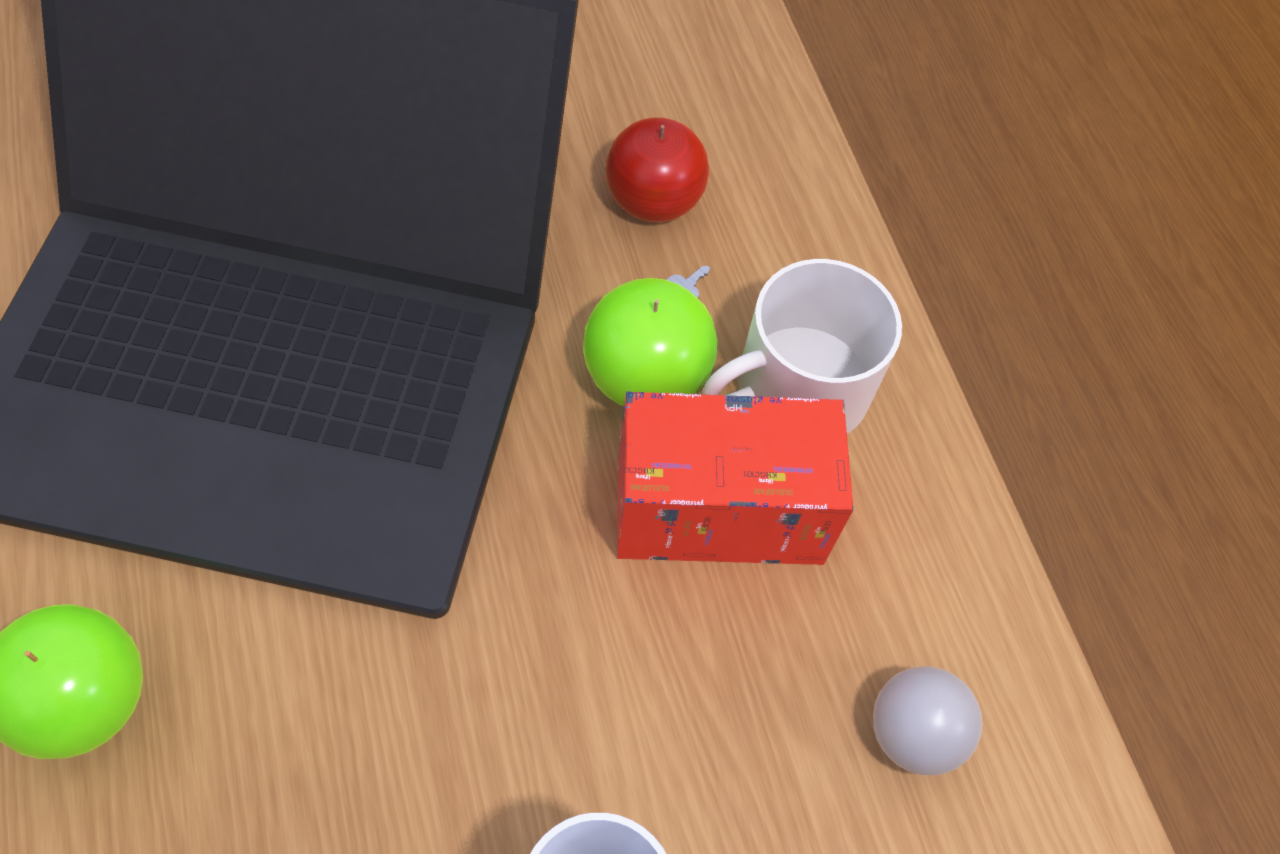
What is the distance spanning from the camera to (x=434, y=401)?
737mm

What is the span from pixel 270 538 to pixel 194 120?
264 millimetres

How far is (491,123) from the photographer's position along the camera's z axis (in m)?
0.716

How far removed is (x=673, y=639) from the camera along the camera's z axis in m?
0.689

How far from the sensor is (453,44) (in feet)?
2.281

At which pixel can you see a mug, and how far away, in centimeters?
[817,338], 78.8 centimeters

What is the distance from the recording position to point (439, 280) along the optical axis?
30.41 inches

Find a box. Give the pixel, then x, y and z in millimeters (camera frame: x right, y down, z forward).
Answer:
(732, 478), at (50, 28, 650)

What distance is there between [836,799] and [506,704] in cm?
18.6

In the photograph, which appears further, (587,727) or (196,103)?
(196,103)

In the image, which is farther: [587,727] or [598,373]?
[598,373]

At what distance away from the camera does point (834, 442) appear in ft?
2.181

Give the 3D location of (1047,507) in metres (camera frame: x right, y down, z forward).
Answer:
(0.596, 0.118, 1.773)

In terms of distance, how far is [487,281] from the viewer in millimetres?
768

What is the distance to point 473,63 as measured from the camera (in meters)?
0.699

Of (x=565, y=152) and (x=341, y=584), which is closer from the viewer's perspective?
(x=341, y=584)

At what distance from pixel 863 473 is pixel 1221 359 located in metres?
1.417

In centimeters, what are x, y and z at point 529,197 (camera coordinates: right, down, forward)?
(-6.7, -13.9, 73.5)

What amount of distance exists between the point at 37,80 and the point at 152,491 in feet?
1.148
